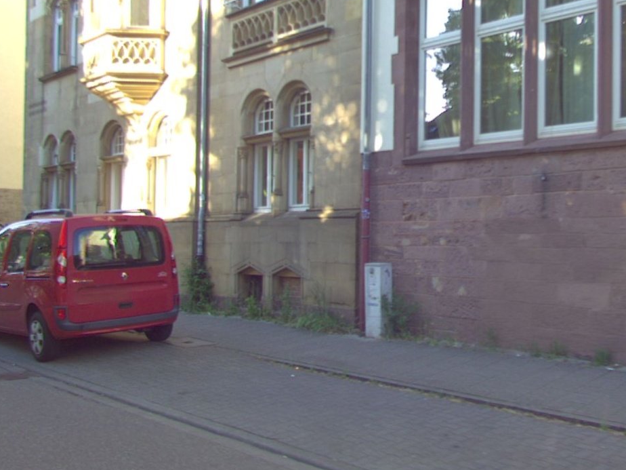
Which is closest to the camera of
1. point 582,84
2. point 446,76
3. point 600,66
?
point 600,66

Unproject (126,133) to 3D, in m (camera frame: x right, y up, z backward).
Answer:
(-3.95, 2.13, -15.15)

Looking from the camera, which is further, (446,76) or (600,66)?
(446,76)

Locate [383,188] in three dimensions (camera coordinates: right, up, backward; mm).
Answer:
(1015, 643, -9678)

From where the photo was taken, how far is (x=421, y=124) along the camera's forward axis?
9.44 m

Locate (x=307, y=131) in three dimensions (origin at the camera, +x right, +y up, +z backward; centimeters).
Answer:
(-6, 164, -1109)

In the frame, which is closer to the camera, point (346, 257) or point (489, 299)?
point (489, 299)

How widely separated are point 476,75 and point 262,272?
4.94 m

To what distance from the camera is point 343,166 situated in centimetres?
1033

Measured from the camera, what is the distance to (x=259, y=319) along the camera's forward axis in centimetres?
1162

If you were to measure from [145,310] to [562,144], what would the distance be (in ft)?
18.7

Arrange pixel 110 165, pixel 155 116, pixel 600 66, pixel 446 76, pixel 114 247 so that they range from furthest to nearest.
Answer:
pixel 110 165 → pixel 155 116 → pixel 446 76 → pixel 114 247 → pixel 600 66

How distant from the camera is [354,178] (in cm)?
1013

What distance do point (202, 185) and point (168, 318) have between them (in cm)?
420

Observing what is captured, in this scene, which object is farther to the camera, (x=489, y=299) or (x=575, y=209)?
(x=489, y=299)

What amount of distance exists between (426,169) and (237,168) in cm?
448

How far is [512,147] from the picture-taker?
8055mm

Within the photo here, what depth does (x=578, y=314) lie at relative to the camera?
24.9 feet

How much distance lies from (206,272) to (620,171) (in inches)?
315

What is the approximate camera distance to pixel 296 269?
431 inches

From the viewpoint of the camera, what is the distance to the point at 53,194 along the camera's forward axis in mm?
18647

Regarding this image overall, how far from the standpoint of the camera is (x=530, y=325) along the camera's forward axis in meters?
8.08

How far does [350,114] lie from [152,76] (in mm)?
5409
